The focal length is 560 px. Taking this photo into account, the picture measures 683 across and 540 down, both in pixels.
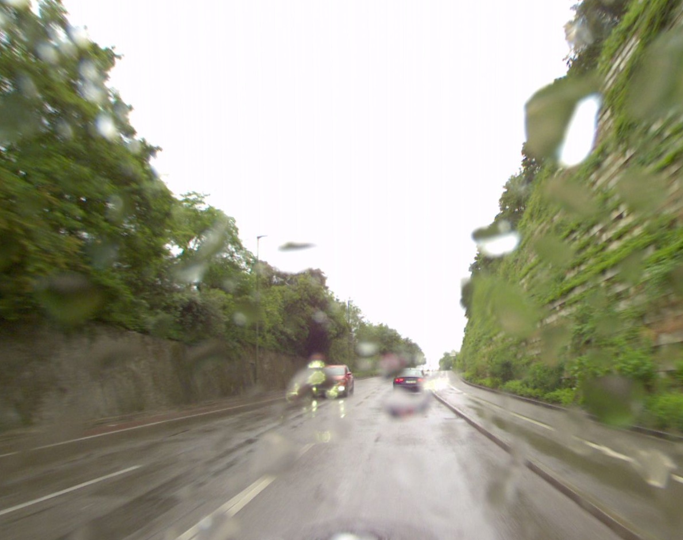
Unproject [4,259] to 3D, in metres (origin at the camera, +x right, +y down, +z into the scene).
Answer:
(-7.43, -0.12, 13.50)

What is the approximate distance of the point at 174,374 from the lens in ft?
66.6

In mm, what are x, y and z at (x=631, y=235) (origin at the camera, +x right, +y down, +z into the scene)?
(8719, -1013, 16287)

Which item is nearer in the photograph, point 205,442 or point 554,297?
point 205,442

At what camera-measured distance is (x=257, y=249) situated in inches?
1167

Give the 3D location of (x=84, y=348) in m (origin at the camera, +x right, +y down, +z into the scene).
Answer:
(-6.94, 2.23, 15.91)

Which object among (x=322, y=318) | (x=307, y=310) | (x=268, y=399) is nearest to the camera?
(x=268, y=399)

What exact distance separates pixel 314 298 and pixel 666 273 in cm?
2907

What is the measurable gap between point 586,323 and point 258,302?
1695 cm

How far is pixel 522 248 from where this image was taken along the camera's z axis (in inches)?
1534

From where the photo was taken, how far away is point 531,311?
83.5 feet

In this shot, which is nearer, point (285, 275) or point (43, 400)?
point (43, 400)

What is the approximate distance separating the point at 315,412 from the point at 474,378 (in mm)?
20512

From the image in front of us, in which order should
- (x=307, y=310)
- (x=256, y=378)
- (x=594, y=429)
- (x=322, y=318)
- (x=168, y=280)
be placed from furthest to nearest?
(x=322, y=318) → (x=307, y=310) → (x=256, y=378) → (x=168, y=280) → (x=594, y=429)

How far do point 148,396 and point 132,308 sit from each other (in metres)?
3.06

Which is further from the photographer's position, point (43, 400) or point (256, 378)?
point (256, 378)

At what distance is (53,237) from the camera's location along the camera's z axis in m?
14.3

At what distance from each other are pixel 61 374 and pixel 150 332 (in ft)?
16.3

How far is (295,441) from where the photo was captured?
37.4ft

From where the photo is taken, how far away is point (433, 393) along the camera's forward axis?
2672 cm

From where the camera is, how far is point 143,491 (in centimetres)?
705

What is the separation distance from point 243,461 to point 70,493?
2563 mm

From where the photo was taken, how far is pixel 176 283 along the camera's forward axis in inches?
931
